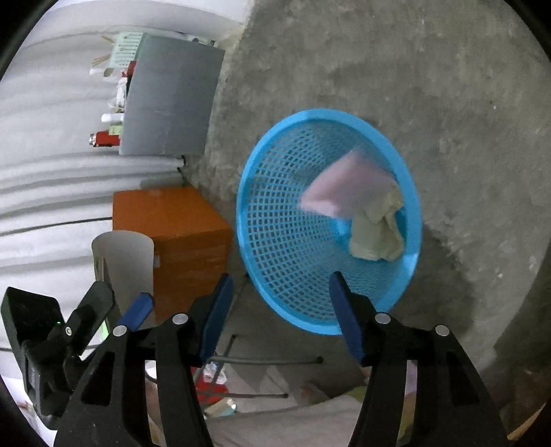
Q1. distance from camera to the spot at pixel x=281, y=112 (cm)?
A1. 51.6 cm

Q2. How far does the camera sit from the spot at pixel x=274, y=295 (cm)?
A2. 27.3 cm

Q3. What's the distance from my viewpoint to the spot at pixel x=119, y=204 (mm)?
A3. 648 mm

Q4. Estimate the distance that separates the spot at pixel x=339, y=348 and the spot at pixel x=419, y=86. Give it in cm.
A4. 58.8 cm

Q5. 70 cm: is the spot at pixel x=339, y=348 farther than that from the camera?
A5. Nope

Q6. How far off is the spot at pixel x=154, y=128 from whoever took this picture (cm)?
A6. 69.4 cm

